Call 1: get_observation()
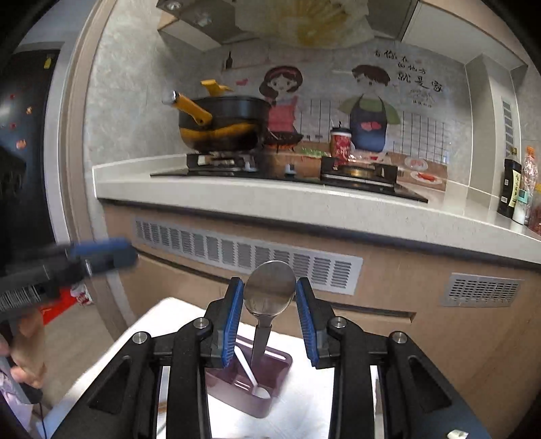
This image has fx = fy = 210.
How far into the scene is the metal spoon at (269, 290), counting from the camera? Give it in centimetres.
about 13.6 cm
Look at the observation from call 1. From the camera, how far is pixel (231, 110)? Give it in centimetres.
about 50.0 cm
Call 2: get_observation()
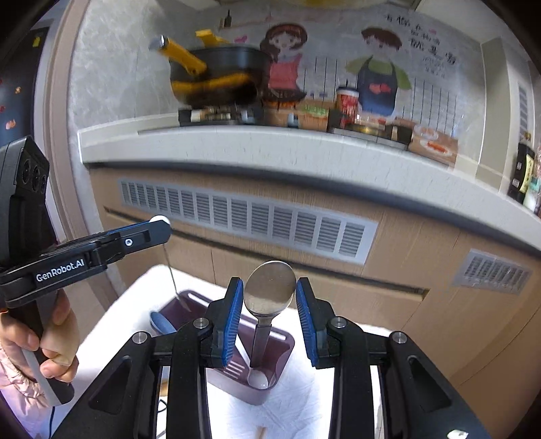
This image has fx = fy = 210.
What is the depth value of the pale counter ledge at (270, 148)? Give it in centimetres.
about 25.8 cm
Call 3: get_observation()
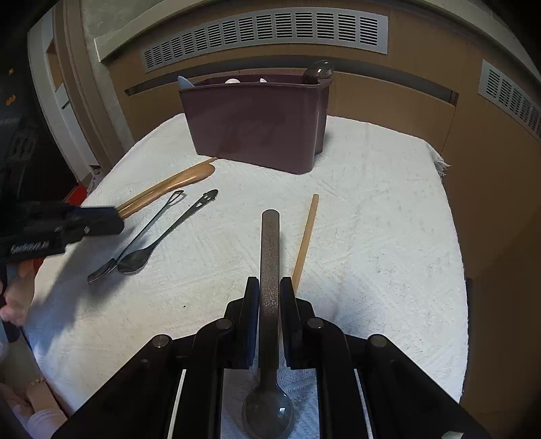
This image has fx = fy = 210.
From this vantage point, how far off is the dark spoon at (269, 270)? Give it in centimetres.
about 13.0 cm
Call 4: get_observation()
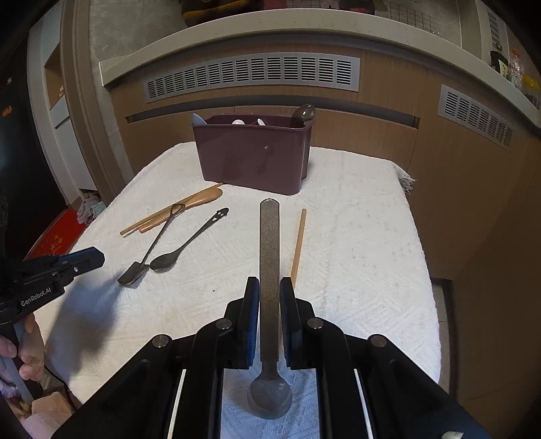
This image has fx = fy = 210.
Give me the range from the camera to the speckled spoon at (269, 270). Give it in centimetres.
about 11.2 cm
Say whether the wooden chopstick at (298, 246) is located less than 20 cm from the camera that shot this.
no
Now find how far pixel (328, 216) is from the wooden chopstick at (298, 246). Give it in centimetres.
about 6.8 cm
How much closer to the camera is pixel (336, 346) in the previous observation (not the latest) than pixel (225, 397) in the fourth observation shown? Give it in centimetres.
6.2 cm
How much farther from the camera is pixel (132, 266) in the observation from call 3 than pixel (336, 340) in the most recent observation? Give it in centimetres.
10.5 cm
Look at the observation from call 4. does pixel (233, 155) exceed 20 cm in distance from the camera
yes
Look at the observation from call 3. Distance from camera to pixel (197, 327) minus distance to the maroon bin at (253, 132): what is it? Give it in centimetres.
about -7.9 cm
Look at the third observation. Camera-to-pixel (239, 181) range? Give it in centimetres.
about 23.7 cm
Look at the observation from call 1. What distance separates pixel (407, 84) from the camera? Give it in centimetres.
about 57.1 cm
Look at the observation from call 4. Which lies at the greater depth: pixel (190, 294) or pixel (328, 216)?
pixel (328, 216)
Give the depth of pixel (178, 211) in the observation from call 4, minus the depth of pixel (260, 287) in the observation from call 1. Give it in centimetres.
15.9 cm
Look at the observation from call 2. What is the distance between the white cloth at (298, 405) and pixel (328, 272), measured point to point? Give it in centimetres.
about 24.2 cm
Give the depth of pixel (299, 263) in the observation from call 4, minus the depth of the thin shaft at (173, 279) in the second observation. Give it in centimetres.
-22.6 cm
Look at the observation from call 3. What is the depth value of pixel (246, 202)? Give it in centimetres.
about 21.3 cm
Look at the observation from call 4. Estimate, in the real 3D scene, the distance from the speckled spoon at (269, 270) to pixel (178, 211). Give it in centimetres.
about 23.4 cm
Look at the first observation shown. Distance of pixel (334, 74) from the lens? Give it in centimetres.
about 67.4 cm
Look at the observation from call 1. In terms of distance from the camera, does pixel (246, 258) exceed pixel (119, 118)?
no
